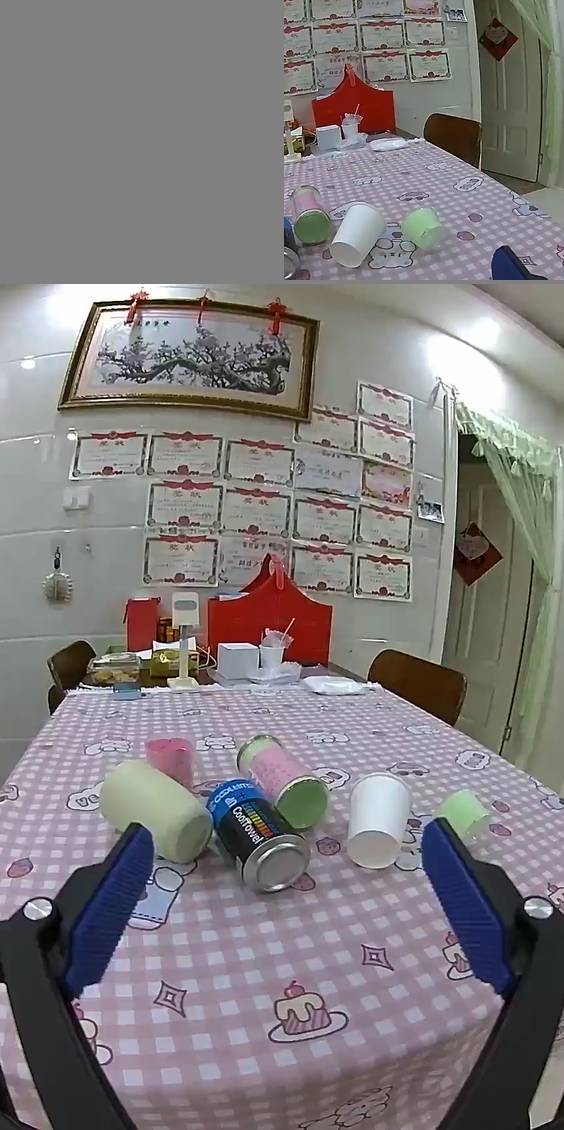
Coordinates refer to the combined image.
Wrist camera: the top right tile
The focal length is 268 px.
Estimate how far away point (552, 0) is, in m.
1.570
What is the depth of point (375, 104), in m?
1.327
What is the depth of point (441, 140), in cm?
115.6
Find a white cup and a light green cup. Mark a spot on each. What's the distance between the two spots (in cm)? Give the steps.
White cup: at (357, 235), depth ≈ 38.3 cm
Light green cup: at (423, 228), depth ≈ 39.1 cm
Gap in the image plane ≈ 9.8 cm
Depth gap = 39.1 − 38.3 = 0.8 cm
Distance = √(gap in the image plane² + depth gap²) = √(9.8² + 0.8²) = 9.8 cm
